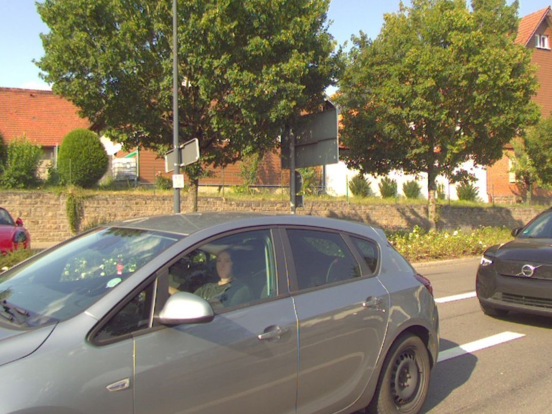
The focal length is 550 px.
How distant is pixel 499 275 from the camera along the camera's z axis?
725cm

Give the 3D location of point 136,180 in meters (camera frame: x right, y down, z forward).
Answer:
(-6.61, -1.22, 25.49)

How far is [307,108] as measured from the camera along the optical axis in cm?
1615

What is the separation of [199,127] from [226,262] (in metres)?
11.1

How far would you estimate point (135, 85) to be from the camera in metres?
12.4

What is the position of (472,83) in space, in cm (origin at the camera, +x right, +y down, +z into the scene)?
(628, -384, 1787)

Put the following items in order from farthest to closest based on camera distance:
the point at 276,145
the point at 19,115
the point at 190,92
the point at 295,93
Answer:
the point at 19,115 > the point at 190,92 > the point at 276,145 > the point at 295,93

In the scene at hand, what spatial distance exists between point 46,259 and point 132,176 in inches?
897

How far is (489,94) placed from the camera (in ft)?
56.2

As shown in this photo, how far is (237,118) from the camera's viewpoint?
14.8 metres

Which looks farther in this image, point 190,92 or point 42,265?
point 190,92

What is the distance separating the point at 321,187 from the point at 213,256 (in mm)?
26872

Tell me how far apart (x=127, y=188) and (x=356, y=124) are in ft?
35.0

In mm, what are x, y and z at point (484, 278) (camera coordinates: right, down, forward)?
(2752, 912, 7361)

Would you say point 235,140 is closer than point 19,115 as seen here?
Yes

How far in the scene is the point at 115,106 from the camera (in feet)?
43.0

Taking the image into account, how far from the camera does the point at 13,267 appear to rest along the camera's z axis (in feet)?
11.4

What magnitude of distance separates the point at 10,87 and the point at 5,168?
78.9ft

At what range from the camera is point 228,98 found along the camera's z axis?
1189cm

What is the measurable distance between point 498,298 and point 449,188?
1105 inches

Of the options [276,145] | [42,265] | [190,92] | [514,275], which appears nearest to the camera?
[42,265]

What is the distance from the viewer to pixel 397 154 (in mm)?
18269

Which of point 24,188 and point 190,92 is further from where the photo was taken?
point 24,188
